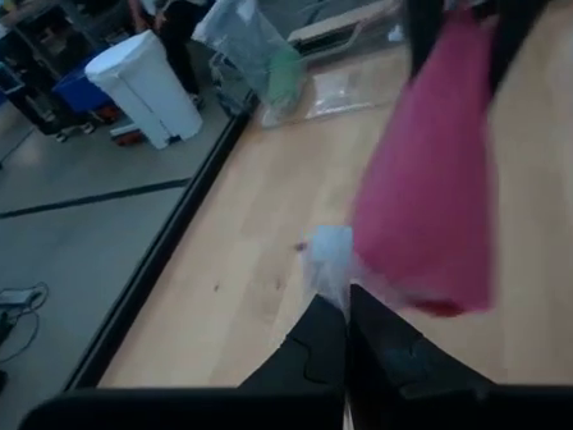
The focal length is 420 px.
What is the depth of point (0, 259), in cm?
263.9
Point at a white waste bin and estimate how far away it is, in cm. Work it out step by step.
Location: (128, 71)
Endpoints: (121, 108), (177, 77)
Apparent size = √((177 - 121)² + (108 - 77)²) = 64 px
Real size ≈ 37.6 cm
Depth = focal length × real size / apparent size = 420 × 37.6 / 64 = 246.8 cm
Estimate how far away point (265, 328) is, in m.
0.343
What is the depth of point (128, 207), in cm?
235.1
